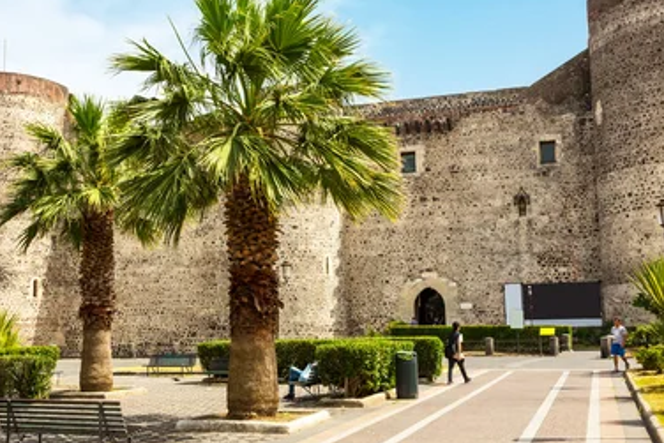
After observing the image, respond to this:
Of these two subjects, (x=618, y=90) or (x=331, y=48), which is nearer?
(x=331, y=48)

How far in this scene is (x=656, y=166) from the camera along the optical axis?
32049 millimetres

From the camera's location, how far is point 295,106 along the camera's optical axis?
40.0 feet

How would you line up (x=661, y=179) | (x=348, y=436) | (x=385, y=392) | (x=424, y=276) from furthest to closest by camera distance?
(x=424, y=276)
(x=661, y=179)
(x=385, y=392)
(x=348, y=436)

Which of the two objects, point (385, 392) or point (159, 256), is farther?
point (159, 256)

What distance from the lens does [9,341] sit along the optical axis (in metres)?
24.0

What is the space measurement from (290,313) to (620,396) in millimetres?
22013

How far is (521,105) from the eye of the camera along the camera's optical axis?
37565 millimetres

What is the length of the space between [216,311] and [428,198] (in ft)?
37.0

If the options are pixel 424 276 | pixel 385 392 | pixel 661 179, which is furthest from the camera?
pixel 424 276

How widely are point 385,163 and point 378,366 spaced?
4865 millimetres

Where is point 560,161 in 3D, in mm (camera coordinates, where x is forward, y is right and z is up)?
(36529, 9984, 2626)

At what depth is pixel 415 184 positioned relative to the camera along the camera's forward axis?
3911 centimetres

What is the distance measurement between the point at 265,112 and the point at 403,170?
89.2 ft

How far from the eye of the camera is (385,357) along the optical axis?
1643 cm

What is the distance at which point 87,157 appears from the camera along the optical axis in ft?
60.4

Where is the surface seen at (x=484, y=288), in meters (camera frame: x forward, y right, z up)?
(37.23, 6.82, -3.00)

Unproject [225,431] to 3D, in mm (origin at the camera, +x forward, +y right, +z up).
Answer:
(11762, -1534, -3013)

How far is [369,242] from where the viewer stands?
3952 cm

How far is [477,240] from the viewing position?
37.7 m

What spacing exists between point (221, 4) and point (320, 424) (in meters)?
6.48

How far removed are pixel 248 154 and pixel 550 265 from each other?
87.9ft

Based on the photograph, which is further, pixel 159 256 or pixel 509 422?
pixel 159 256
